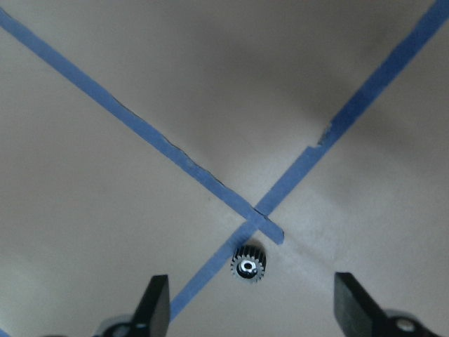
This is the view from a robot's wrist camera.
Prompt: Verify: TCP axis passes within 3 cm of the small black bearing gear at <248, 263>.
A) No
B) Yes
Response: B) Yes

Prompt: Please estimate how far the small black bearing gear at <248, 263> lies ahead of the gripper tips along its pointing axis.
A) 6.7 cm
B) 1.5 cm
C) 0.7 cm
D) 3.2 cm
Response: A) 6.7 cm

